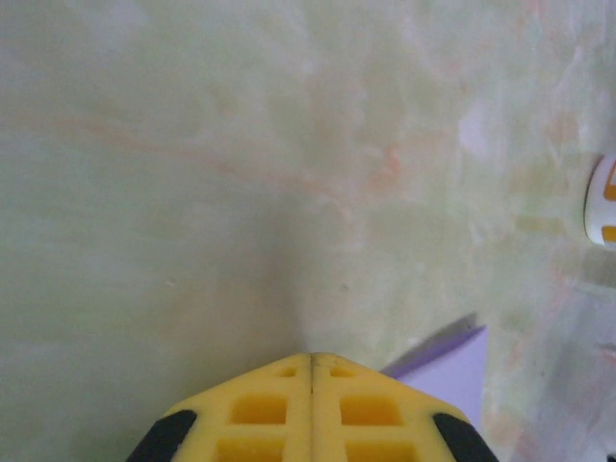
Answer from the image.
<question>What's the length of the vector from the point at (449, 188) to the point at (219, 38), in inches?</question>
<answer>Close to 3.3 in.</answer>
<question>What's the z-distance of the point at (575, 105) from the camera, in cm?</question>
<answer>That's 17.0 cm.</answer>
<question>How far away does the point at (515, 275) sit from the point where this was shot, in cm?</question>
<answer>Approximately 15.9 cm.</answer>
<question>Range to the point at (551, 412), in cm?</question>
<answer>That's 21.4 cm.</answer>
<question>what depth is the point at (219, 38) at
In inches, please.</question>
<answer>2.8 in.</answer>
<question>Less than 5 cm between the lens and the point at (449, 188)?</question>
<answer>no</answer>
